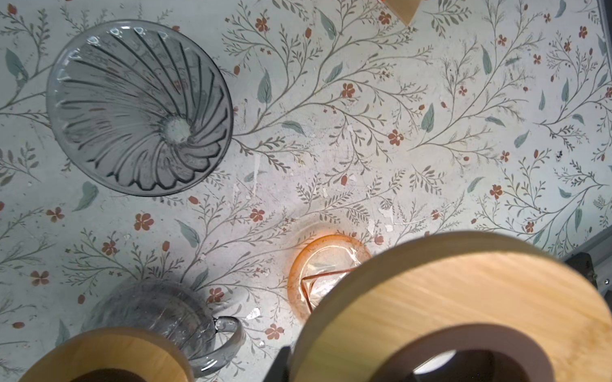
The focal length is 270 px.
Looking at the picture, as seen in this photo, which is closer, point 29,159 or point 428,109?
point 29,159

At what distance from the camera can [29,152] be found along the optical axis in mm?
271

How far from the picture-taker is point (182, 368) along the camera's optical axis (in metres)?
0.189

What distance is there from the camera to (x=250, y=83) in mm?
296

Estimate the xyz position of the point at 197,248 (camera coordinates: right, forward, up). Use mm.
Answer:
(-108, 292, -56)

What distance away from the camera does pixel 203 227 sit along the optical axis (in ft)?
0.959

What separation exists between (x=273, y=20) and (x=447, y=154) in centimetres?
24.6

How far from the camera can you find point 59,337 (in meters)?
0.275

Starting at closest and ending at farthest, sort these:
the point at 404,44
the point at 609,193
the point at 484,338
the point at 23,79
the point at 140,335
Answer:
the point at 484,338
the point at 140,335
the point at 23,79
the point at 404,44
the point at 609,193

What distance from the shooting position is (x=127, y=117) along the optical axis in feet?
0.801

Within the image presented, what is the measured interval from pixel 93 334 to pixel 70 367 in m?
0.020

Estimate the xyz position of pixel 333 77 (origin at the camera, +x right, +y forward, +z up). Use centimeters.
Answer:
(3.3, 30.9, 11.7)

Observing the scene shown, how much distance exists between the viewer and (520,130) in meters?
0.348

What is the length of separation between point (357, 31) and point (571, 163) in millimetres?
360

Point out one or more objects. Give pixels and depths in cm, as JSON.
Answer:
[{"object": "dripper", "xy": [138, 105], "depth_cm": 25.1}]

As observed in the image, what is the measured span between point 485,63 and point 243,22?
0.296 meters

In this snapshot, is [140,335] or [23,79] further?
[23,79]

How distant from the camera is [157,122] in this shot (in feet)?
0.872
